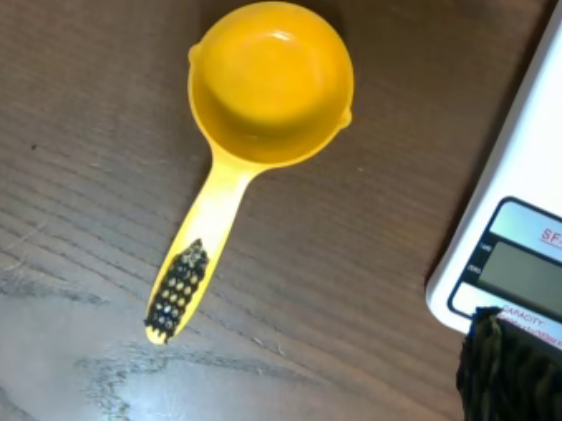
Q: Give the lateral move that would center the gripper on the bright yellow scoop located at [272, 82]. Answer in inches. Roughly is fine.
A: right 1
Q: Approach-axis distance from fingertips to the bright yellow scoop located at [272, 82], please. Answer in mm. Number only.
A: 157
